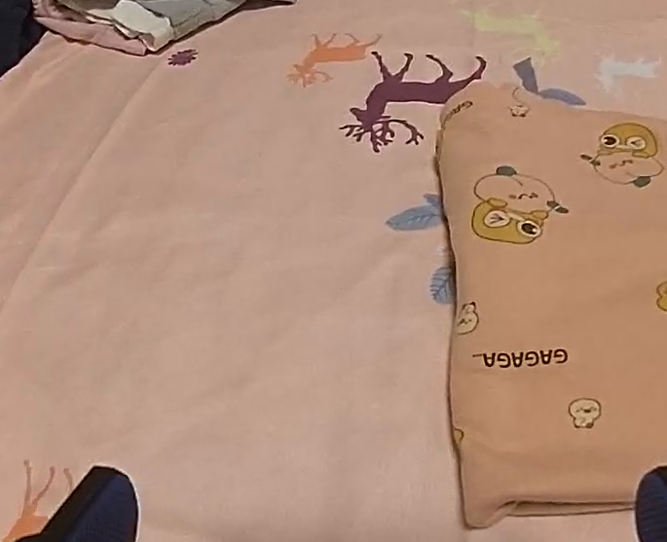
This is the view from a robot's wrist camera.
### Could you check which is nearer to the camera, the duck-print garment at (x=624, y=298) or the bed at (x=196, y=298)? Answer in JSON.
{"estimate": "duck-print garment"}

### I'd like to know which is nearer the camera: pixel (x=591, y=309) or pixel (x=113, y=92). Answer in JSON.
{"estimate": "pixel (x=591, y=309)"}

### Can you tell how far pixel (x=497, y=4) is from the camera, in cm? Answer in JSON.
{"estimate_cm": 46.6}

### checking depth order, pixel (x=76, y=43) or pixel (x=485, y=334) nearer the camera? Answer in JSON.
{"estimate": "pixel (x=485, y=334)"}

